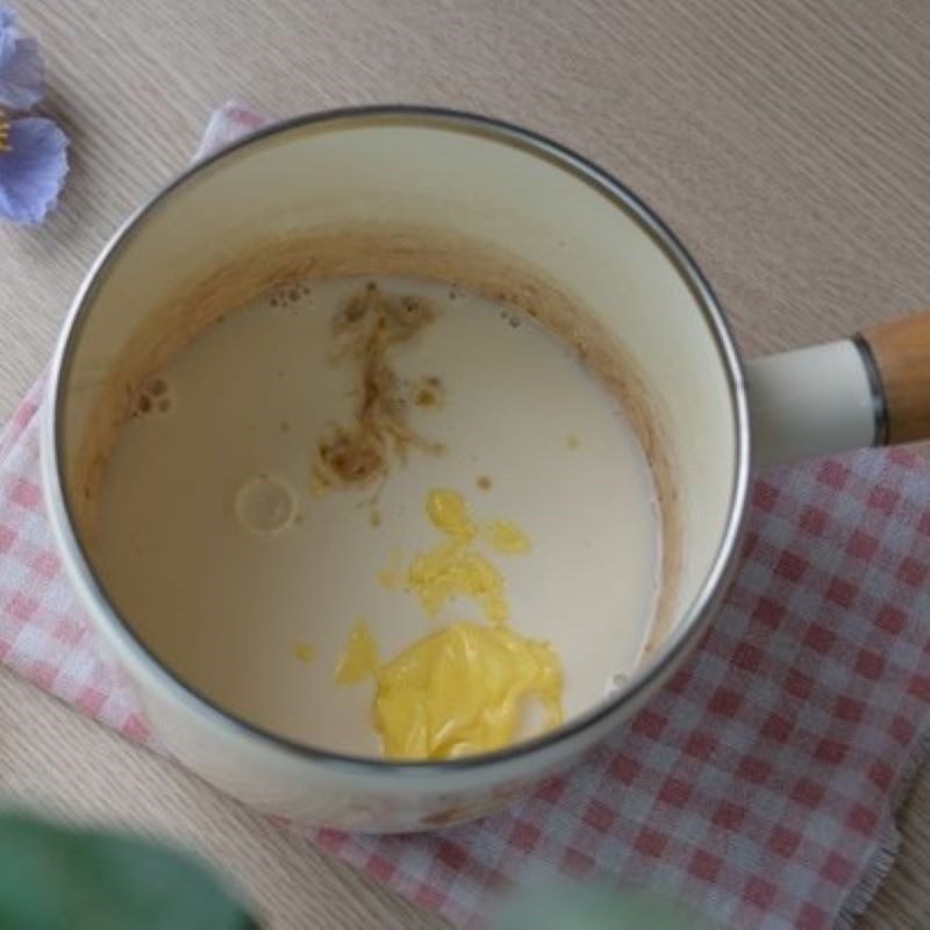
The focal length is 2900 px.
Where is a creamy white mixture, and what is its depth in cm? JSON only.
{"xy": [328, 553], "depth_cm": 70.4}
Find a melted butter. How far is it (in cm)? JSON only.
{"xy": [465, 692], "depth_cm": 68.9}
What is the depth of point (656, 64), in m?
0.76
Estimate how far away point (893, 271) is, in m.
0.75
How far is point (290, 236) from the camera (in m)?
0.71
